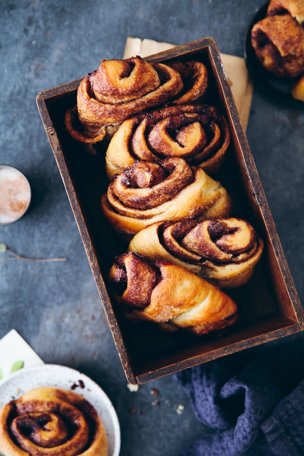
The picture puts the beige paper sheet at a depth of 57.2 cm.
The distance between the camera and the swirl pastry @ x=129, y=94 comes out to 45.2 cm.
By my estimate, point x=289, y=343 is 57.8 cm from the camera.
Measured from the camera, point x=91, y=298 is 58.2 cm away.
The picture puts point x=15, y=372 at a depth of 55.6 cm.
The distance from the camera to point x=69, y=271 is 58.1 cm.
